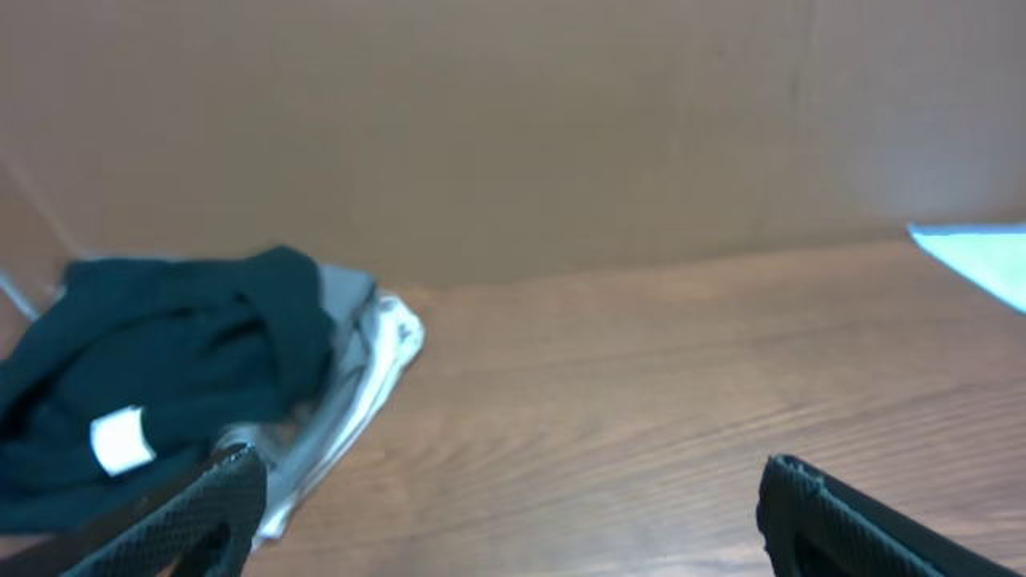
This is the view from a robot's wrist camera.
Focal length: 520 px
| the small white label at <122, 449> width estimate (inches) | 1.3 |
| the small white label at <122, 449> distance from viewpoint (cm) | 32.3 |
